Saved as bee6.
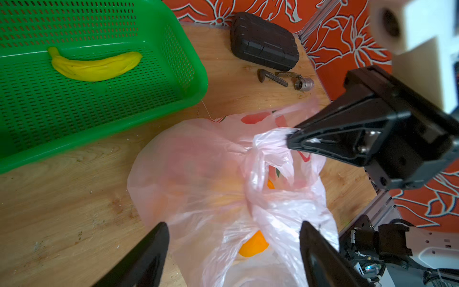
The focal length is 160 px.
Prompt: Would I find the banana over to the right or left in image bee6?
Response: Left.

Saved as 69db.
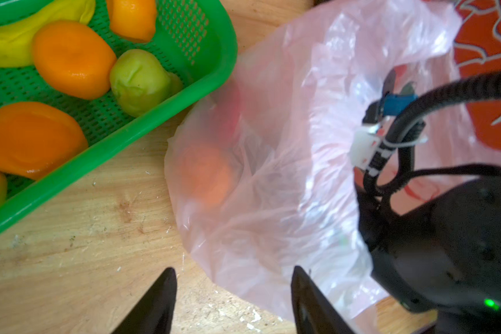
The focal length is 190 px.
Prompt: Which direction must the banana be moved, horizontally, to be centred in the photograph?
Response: Right.

